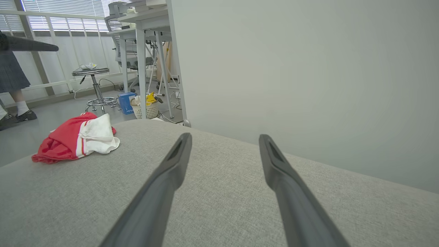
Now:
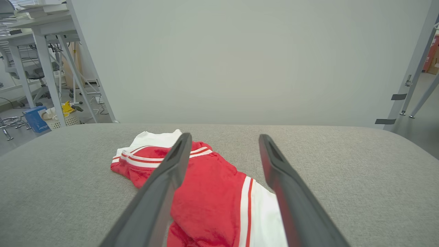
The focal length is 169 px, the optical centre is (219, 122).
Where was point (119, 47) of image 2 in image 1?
[207, 43]
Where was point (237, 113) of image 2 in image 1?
[344, 147]
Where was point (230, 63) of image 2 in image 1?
[354, 73]
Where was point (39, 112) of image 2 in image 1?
[129, 97]
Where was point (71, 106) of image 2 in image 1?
[154, 97]
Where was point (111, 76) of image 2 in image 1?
[192, 74]
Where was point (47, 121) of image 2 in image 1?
[133, 106]
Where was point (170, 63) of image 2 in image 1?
[261, 66]
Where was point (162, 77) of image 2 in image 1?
[246, 82]
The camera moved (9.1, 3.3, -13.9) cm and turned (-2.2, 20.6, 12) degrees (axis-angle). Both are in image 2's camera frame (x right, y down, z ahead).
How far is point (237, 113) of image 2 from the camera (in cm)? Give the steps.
Match in image 1: (344, 147)
Lens distortion: small
With the camera's turn undone = (344, 147) rotated by (2.2, -20.6, -12) degrees = (269, 120)
Shift in x = 269 − 237 = 32 px
Pixels from centre = 269 − 219 = 50 px
Depth = (focal length × move right − pixels from centre × move ahead) / shift = (169 × 9.1 − 50 × (-13.9)) / 32 = (1537.9 − (-695)) / 32 = 2232.9 / 32 = 69.8 cm
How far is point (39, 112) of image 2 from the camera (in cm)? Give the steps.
Match in image 1: (129, 97)
Lens distortion: too large to triangulate
Depth ≈ 138.1 cm
